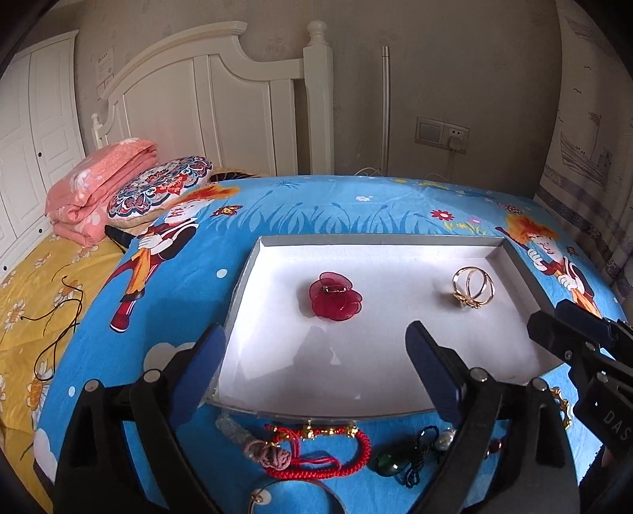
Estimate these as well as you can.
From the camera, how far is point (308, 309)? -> 8.2 in
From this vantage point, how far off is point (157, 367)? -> 6.5 in
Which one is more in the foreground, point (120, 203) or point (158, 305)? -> Point (158, 305)
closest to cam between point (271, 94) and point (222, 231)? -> Point (222, 231)
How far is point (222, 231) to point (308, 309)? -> 7.2 in
